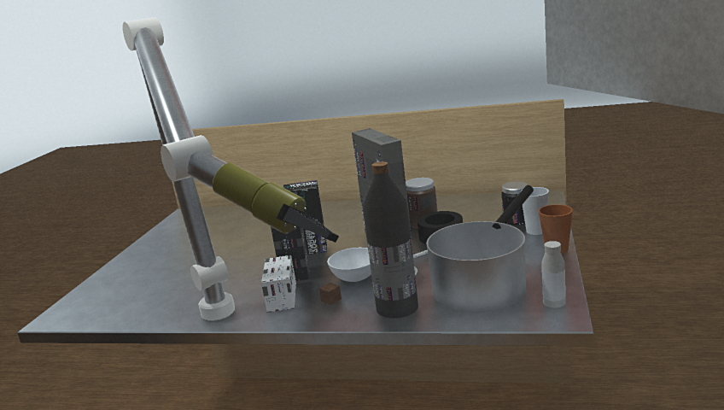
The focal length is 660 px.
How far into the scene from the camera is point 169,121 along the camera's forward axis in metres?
1.03

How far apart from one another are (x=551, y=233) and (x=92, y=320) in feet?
3.46

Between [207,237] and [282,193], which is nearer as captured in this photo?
[282,193]

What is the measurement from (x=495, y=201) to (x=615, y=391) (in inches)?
29.73

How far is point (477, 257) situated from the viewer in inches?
57.73

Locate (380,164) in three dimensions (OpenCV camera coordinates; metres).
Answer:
(0.035, -0.077, 1.254)

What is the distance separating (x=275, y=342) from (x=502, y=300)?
464 millimetres

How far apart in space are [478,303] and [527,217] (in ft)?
1.31

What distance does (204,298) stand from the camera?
1436 mm

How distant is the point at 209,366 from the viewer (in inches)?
98.93

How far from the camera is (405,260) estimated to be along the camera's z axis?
128.9 cm

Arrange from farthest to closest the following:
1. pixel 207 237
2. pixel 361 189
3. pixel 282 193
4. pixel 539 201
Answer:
pixel 361 189 → pixel 539 201 → pixel 207 237 → pixel 282 193

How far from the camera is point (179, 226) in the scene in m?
2.01

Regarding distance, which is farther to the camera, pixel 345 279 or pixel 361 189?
pixel 361 189

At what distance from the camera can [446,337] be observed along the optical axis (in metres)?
1.25

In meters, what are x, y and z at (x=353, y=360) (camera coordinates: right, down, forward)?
(-0.028, 0.541, 2.280)

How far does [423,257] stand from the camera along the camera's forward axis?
62.01 inches
